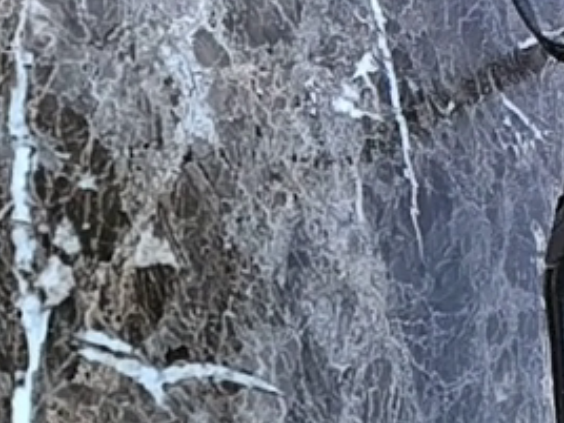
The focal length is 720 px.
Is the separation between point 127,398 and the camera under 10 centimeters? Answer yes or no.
no
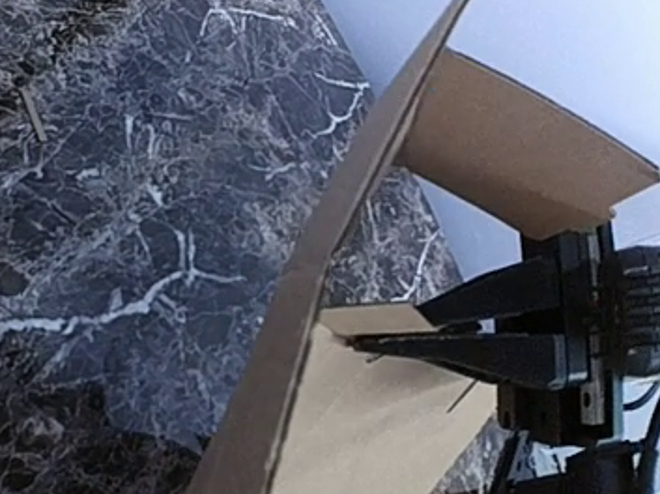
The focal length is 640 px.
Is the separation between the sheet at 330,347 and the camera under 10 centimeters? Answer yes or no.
no
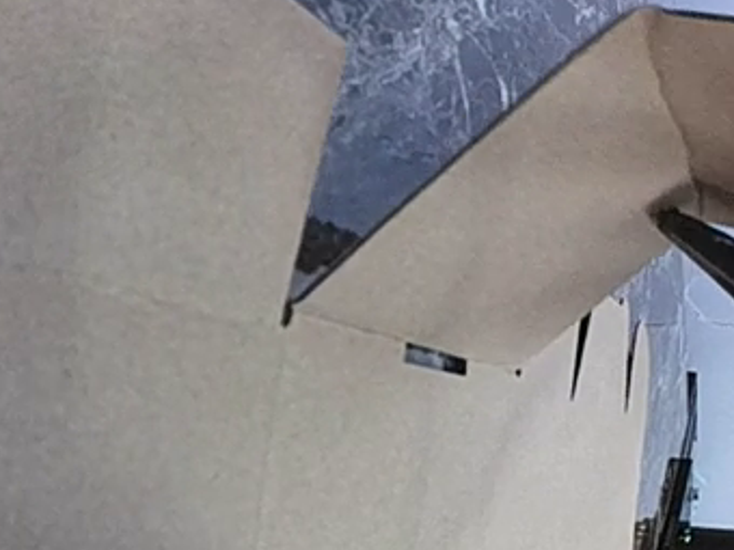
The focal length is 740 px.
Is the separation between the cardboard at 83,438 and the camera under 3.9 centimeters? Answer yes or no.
no
